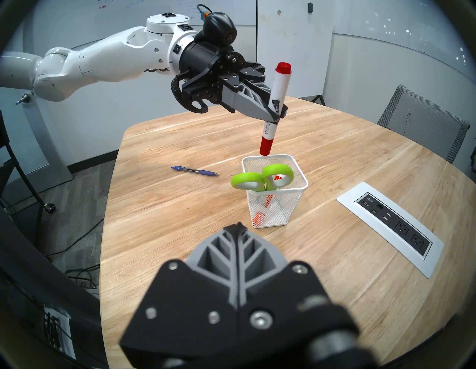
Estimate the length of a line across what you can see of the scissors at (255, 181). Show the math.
True span ≈ 7.5 cm
Endpoints: (234, 187), (292, 171)
Apparent span = sqrt((292 - 234)^2 + (187 - 171)^2) = 60 px
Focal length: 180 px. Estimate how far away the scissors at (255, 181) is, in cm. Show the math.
Distance from the camera = focal length * true span / apparent span = 180 * 7.5 / 60 = 22.5 cm
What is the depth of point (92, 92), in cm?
149.6
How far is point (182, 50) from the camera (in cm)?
24.3
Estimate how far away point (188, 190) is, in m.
0.43
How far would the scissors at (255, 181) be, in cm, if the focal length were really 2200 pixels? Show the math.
Distance from the camera = focal length * true span / apparent span = 2200 * 7.5 / 60 = 275.0 cm
